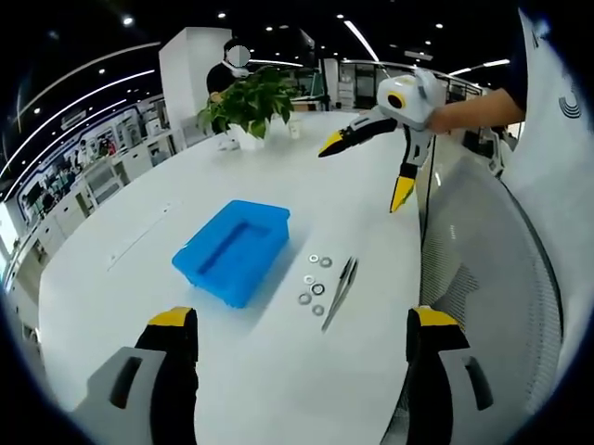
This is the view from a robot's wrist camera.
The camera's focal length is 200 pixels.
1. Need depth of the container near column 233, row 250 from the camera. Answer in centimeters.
about 31.5 centimeters
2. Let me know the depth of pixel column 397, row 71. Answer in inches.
about 159.2 inches
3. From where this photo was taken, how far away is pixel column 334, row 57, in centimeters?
about 448.5 centimeters
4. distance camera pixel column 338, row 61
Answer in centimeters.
about 462.6 centimeters
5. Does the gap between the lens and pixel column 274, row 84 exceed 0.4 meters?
yes
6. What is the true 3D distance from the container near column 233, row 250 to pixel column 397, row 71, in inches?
about 264.5 inches
